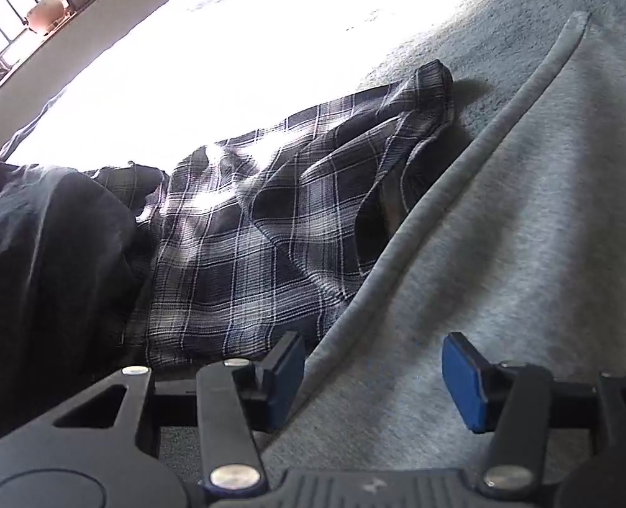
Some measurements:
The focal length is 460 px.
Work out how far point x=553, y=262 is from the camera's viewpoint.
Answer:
7.9 inches
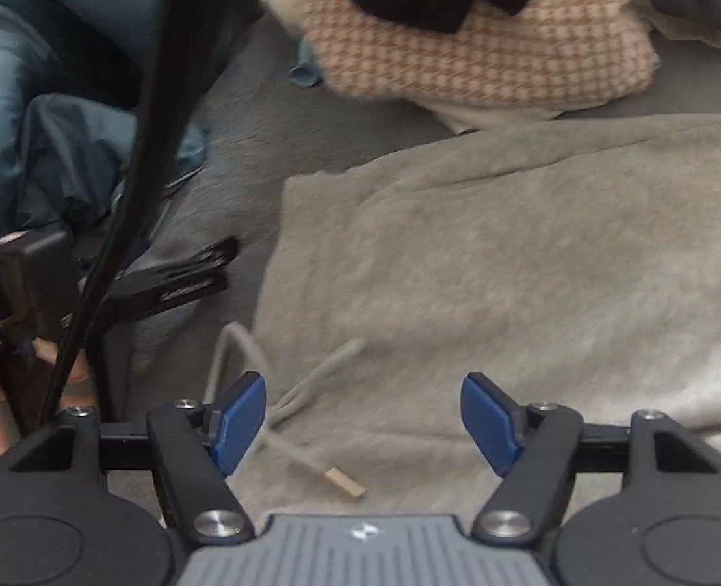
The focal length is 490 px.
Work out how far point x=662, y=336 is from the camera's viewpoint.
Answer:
8.1 inches
